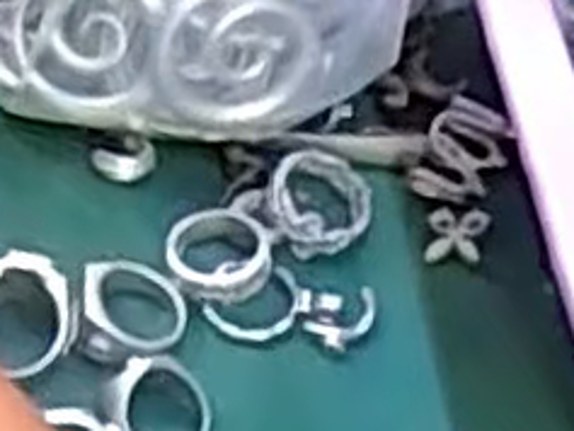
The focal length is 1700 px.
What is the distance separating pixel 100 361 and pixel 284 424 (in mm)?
40

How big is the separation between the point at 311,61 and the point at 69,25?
5.5cm

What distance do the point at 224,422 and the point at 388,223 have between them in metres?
0.068

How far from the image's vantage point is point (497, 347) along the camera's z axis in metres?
0.385

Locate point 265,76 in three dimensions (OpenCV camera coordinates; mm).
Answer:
(-5, -31, 381)

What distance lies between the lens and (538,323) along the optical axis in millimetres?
388

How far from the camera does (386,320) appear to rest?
1.263 feet

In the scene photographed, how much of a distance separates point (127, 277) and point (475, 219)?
8.3 cm

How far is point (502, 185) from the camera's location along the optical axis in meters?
0.407

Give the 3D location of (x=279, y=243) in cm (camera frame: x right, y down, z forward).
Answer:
(-0.2, 0.6, 38.8)

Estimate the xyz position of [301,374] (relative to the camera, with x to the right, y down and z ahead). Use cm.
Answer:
(0.3, 3.4, 37.0)

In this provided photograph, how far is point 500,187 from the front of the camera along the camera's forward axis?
40.7 centimetres

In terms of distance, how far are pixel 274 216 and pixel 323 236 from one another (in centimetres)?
1.2

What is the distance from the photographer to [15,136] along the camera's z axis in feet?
1.315

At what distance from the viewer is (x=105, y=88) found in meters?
0.383

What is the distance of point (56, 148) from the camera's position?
0.400 m

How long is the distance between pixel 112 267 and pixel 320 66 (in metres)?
0.065

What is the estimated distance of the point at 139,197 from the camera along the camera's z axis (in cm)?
39.3
